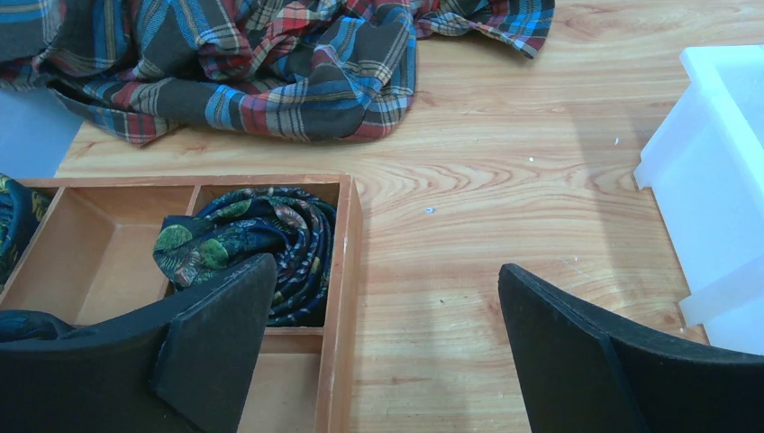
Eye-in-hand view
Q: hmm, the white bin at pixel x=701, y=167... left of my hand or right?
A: right
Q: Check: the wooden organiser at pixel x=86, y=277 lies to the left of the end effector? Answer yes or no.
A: yes
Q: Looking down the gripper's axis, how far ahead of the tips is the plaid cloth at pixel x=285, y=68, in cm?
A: Estimated 20.6 cm.
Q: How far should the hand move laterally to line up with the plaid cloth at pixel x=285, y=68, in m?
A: Around 0.085 m left.
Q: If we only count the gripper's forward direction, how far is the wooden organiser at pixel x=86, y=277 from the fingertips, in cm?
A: Approximately 3.8 cm.
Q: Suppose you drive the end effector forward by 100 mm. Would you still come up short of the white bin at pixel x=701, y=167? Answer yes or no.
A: no
